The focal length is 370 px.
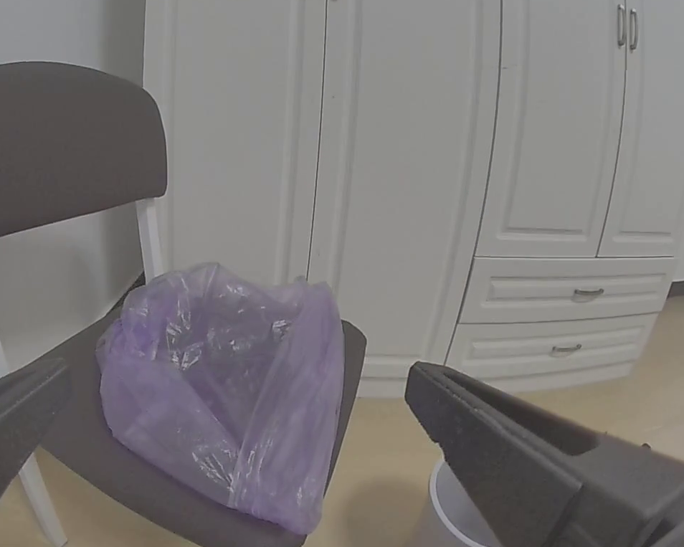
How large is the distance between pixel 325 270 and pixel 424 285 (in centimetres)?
25.0

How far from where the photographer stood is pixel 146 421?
11.25 inches

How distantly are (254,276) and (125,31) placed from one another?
2.782ft

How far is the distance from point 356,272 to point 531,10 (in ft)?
2.42

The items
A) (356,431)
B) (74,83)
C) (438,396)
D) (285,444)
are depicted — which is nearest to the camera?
(438,396)

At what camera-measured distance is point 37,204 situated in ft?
1.06

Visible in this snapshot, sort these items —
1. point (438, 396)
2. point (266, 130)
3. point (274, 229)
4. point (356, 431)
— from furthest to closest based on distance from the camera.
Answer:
point (356, 431) > point (274, 229) > point (266, 130) > point (438, 396)

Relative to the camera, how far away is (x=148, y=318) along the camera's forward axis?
37.3 centimetres

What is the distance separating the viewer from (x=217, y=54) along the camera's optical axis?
25.49 inches

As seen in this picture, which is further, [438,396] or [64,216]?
[64,216]

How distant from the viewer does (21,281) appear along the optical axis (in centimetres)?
59.9

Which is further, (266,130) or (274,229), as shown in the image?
(274,229)

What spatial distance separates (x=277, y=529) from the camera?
278mm

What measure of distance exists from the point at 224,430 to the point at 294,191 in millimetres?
586

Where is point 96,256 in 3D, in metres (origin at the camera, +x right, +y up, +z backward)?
(-0.691, 0.023, -0.913)

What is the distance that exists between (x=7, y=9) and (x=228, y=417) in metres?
0.78

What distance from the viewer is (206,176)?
753 millimetres

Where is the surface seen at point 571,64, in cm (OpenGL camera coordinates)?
(58.6, 45.4, -77.0)

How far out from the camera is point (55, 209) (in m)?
0.35

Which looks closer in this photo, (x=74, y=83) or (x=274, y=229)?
(x=74, y=83)

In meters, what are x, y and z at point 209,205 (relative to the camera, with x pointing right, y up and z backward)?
(-0.291, 0.147, -0.782)

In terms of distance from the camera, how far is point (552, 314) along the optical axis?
3.410 ft

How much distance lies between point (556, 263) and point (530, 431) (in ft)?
3.44
